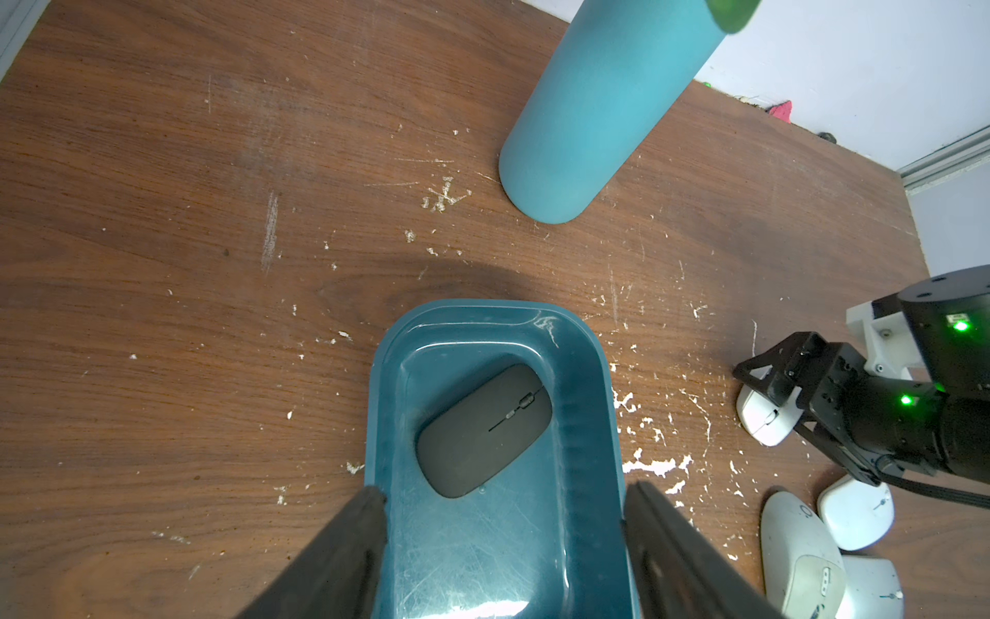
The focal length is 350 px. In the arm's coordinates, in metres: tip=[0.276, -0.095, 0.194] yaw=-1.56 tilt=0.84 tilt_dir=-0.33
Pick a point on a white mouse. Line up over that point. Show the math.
White mouse: pixel (802, 559)
Where the gripper would land: (417, 455)
Error right in the picture ~ 0.340 m
Error up in the picture ~ -0.090 m
Picture right, in the arm's axes = (cos(yaw), sin(yaw)) = (cos(-1.56), sin(-1.56)) = (0.011, -1.000)
Picture up, in the arm's axes = (-sin(yaw), cos(yaw)) = (1.000, 0.011)
Move = error right * picture right + error up * picture up = 0.340 * (0.011, -1.000) + (-0.090) * (1.000, 0.011) = (-0.086, -0.341) m
Goal = tip + move = (0.276, -0.095) + (-0.086, -0.341) = (0.190, -0.436) m
Length of the move = sqrt((-0.086)**2 + (-0.341)**2) = 0.352 m
Lined up before moving (within 0.02 m)? 0.352 >= 0.02, so no
